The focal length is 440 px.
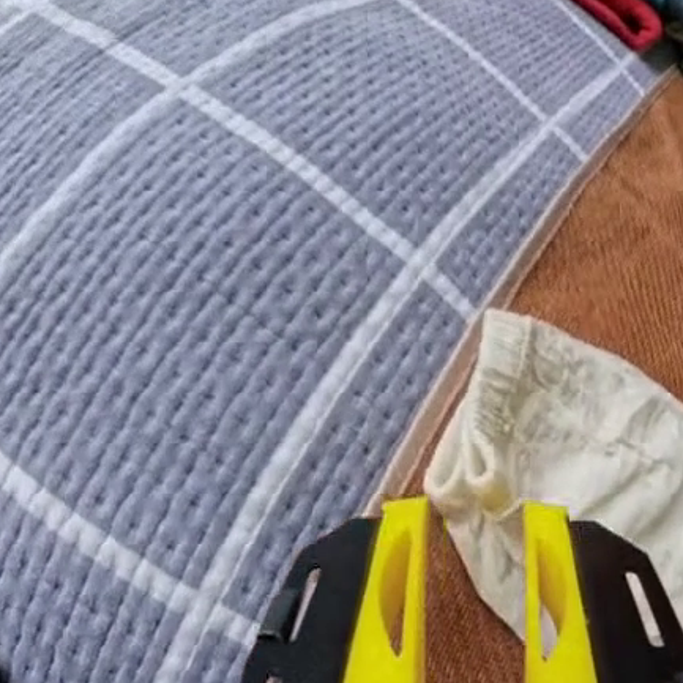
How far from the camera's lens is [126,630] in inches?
8.18

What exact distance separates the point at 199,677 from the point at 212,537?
84 mm

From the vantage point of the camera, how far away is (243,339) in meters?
0.281

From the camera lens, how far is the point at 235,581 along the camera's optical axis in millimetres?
231

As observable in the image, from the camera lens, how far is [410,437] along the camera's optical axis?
28.5 cm

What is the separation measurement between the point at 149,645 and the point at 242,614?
6.0cm

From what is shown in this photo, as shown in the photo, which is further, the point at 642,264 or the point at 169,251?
the point at 642,264

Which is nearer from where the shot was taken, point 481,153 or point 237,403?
point 237,403

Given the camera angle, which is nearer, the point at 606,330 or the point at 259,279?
the point at 259,279

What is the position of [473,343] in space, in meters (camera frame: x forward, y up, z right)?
(0.319, 0.001, 0.095)

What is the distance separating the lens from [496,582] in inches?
10.06

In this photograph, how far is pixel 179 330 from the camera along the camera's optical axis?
0.274m

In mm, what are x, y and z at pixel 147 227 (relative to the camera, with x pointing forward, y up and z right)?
(289, 79, -126)

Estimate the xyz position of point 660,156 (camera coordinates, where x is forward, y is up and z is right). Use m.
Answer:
(0.494, 0.286, 0.388)

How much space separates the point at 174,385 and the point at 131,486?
62 mm

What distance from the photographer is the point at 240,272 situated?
29.2 cm

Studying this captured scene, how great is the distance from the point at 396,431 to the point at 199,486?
0.128 metres

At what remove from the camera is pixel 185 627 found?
21.5 cm

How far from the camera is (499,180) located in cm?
37.7

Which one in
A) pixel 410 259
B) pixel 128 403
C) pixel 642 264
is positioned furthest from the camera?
pixel 642 264

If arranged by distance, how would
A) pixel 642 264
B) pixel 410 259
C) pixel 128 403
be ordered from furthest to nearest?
1. pixel 642 264
2. pixel 410 259
3. pixel 128 403

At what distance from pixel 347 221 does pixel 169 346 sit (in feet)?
0.469

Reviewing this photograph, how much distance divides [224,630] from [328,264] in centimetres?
23.5
